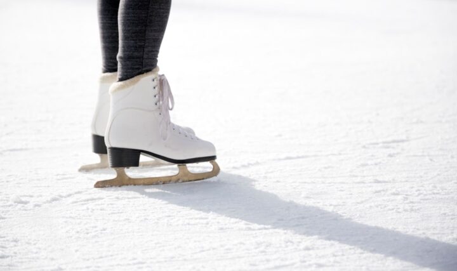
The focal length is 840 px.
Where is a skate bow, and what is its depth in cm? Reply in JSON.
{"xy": [165, 105], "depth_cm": 194.9}
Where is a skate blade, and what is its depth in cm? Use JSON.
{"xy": [158, 180], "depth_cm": 196.8}
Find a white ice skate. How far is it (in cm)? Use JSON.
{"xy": [150, 132], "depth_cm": 192.9}
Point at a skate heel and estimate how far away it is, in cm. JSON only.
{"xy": [123, 157], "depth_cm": 192.1}
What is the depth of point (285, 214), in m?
1.78
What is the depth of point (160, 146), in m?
1.94
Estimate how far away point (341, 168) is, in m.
2.12
